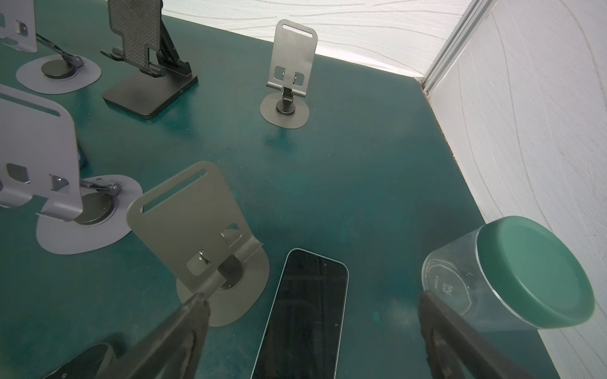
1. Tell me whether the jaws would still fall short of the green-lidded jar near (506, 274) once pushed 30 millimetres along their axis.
yes
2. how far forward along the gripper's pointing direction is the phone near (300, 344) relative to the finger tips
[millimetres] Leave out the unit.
53
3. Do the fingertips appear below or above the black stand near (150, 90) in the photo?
below
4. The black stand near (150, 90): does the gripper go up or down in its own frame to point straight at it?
up
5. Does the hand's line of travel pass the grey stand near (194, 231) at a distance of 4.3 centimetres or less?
no
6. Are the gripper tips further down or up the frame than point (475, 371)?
up
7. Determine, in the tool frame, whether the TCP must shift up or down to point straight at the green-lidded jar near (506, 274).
down
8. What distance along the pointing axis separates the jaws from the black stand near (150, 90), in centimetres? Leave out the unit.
28.2
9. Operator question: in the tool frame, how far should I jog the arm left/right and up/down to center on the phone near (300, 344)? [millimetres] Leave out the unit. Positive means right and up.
-10, -127
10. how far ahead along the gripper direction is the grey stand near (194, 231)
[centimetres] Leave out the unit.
5.7
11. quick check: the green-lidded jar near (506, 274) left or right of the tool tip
right
